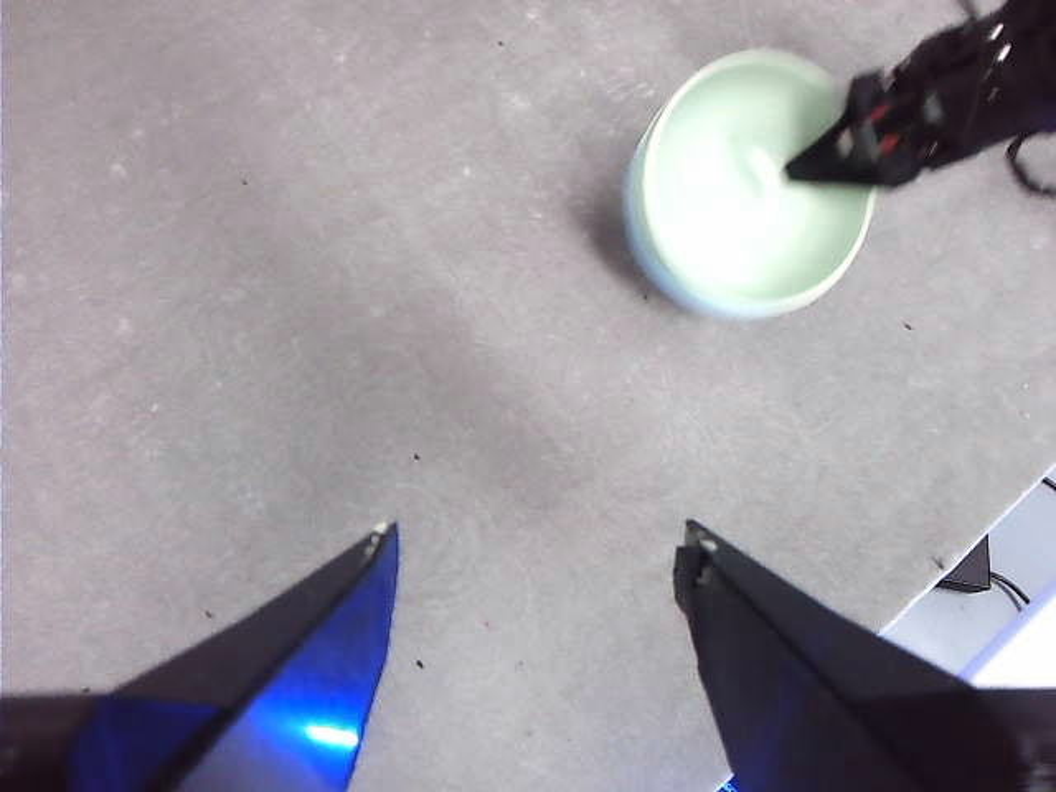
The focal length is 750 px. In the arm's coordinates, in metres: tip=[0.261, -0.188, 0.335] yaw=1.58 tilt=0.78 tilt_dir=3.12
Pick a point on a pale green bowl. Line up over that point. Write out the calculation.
Pale green bowl: at (738, 240)
Going straight down, the gripper lands at: (525, 678)
Offset right in the picture: about 0.132 m
Offset up in the picture: about 0.253 m
Picture right, in the arm's axes = (cos(yaw), sin(yaw)) = (cos(1.58), sin(1.58)) = (-0.009, 1.000)
Picture up, in the arm's axes = (-sin(yaw), cos(yaw)) = (-1.000, -0.009)
Move = offset right * picture right + offset up * picture up = 0.132 * (-0.009, 1.000) + 0.253 * (-1.000, -0.009) = (-0.254, 0.130) m
New position = tip + move = (0.261, -0.188) + (-0.254, 0.130) = (0.007, -0.058) m
Length of the move = sqrt((-0.254)^2 + 0.130^2) = 0.285 m
Already lined up (within 0.02 m)? 0.285 >= 0.02, so no
